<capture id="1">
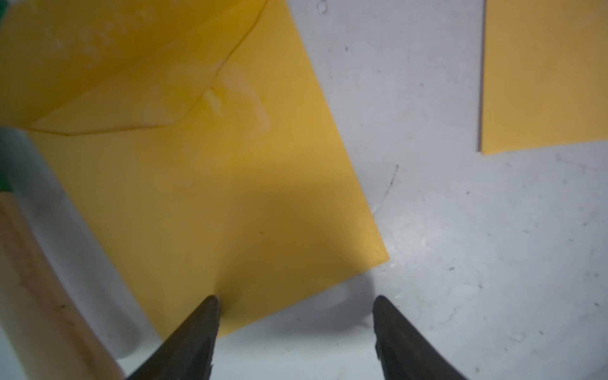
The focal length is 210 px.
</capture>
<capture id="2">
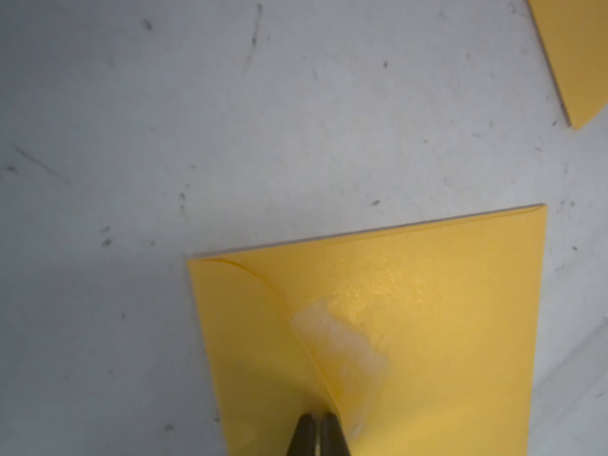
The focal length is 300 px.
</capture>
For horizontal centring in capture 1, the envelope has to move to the right.
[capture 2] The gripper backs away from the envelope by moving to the left.
